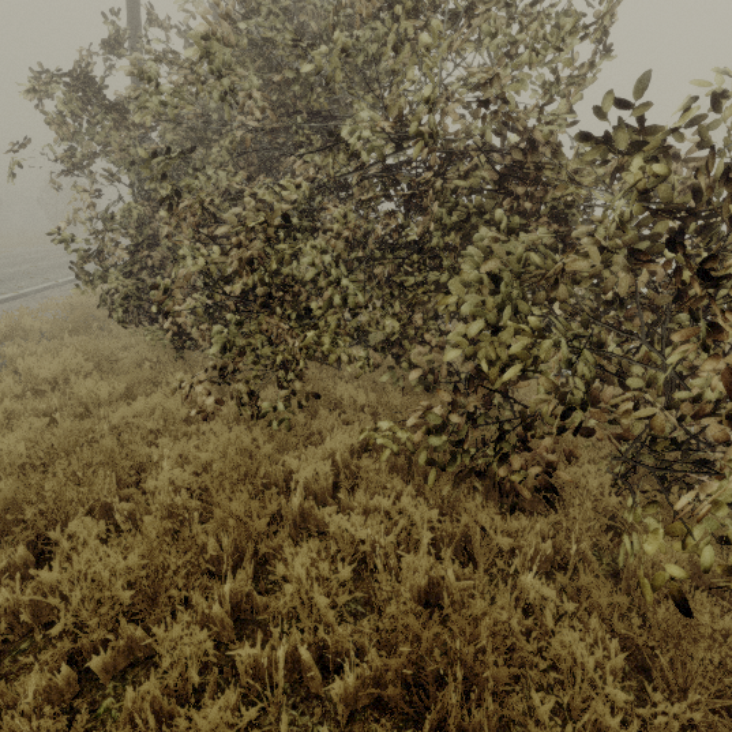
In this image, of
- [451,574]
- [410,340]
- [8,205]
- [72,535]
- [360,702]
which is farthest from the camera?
[8,205]

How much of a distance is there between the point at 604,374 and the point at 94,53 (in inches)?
298

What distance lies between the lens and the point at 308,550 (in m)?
3.30

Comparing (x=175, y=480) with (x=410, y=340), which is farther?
(x=410, y=340)

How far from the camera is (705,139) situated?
8.57 feet

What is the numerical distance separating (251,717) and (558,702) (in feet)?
5.80

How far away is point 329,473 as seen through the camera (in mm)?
4364

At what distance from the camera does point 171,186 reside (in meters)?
4.26

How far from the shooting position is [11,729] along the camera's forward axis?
7.54 ft

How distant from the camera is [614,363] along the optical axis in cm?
367

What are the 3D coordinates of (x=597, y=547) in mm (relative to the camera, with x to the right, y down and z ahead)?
(1843, 1428, 3485)

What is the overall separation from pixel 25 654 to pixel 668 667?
13.0ft

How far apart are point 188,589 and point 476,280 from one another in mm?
3038

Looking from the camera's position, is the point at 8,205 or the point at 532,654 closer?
the point at 532,654

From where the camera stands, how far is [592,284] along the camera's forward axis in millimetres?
4163

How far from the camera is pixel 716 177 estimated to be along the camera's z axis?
8.90ft

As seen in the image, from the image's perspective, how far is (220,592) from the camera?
310cm

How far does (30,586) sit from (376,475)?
272cm

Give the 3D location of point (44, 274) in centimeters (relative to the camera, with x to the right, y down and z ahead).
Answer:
(-1151, -332, 1591)

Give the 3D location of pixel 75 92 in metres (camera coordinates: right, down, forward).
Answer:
(-3.78, -3.58, 5.63)

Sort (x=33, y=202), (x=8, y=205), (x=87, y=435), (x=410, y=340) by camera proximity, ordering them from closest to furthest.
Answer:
(x=87, y=435) → (x=410, y=340) → (x=8, y=205) → (x=33, y=202)

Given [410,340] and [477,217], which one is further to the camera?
[410,340]

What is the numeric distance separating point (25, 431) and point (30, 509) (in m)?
1.93
